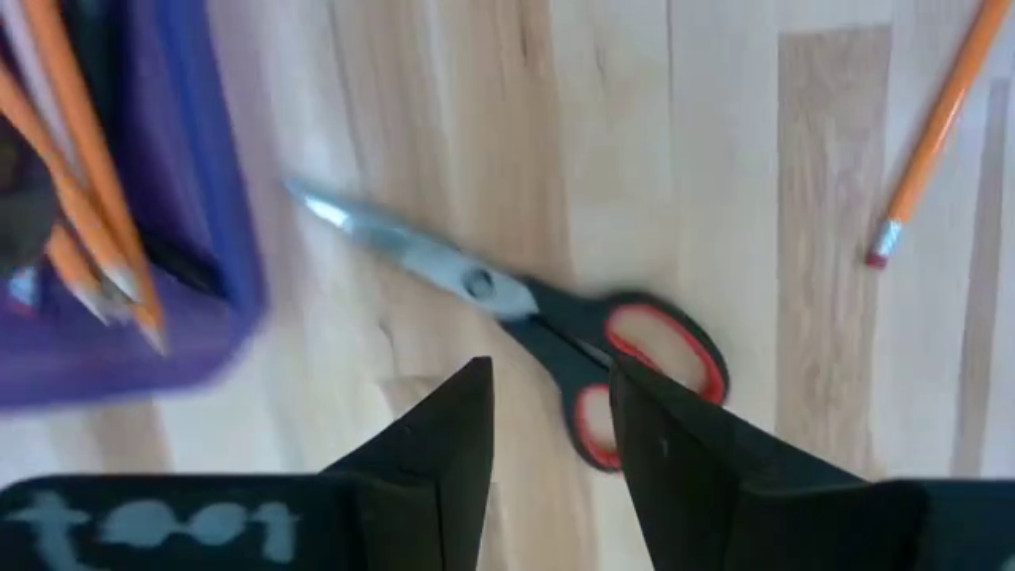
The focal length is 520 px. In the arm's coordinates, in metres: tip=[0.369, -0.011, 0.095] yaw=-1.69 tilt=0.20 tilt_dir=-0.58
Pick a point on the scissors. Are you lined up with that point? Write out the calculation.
Scissors: pixel (562, 324)
Spot straight below the gripper: (515, 299)
Offset right in the picture ≈ 0.019 m
Offset up in the picture ≈ -0.011 m
Picture right, in the arm's axes = (cos(yaw), sin(yaw)) = (cos(-1.69), sin(-1.69)) = (-0.119, -0.993)
Picture up, in the arm's axes = (-sin(yaw), cos(yaw)) = (0.993, -0.119)
Move = offset right × picture right + offset up × picture up = 0.019 × (-0.119, -0.993) + (-0.011) × (0.993, -0.119) = (-0.013, -0.018) m
New position = tip + move = (0.369, -0.011) + (-0.013, -0.018) = (0.356, -0.029) m
Length of the move = √((-0.013)² + (-0.018)²) = 0.022 m
Lined up (within 0.02 m)? 0.022 ≥ 0.02, so no
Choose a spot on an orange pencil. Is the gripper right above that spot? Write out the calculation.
Orange pencil: pixel (980, 37)
Spot straight below the gripper: (515, 299)
Offset right in the picture ≈ 0.183 m
Offset up in the picture ≈ 0.101 m
Picture right, in the arm's axes = (cos(yaw), sin(yaw)) = (cos(-1.69), sin(-1.69)) = (-0.119, -0.993)
Picture up, in the arm's axes = (-sin(yaw), cos(yaw)) = (0.993, -0.119)
Move = offset right × picture right + offset up × picture up = 0.183 × (-0.119, -0.993) + 0.101 × (0.993, -0.119) = (0.079, -0.194) m
New position = tip + move = (0.369, -0.011) + (0.079, -0.194) = (0.448, -0.205) m
Length of the move = √(0.079² + (-0.194)²) = 0.209 m
Lined up (within 0.02 m)? 0.209 ≥ 0.02, so no
